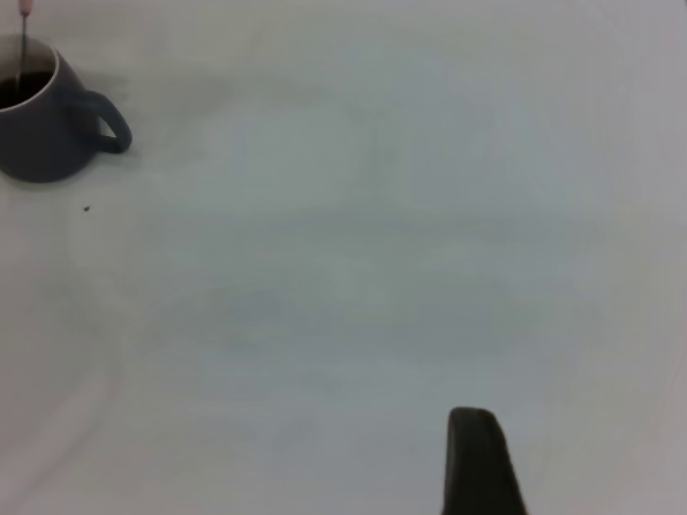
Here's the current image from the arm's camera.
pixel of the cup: (35,139)
